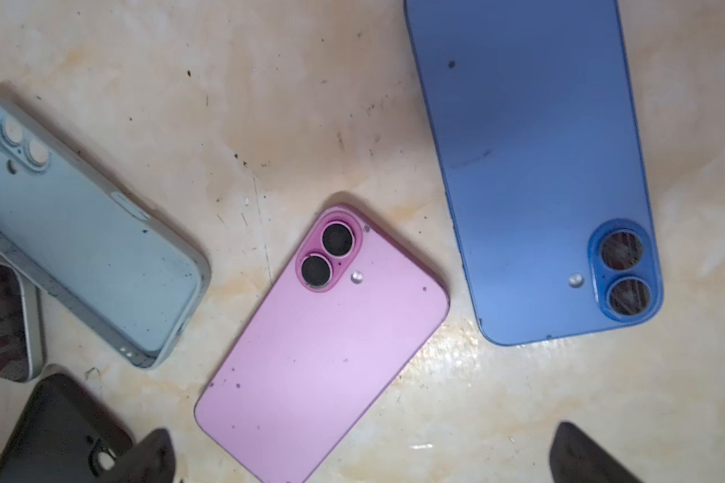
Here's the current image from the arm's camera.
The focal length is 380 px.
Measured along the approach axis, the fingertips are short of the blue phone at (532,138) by 8.4 centimeters.
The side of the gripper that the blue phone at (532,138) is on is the right.
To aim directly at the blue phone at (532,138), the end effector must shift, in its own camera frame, up.
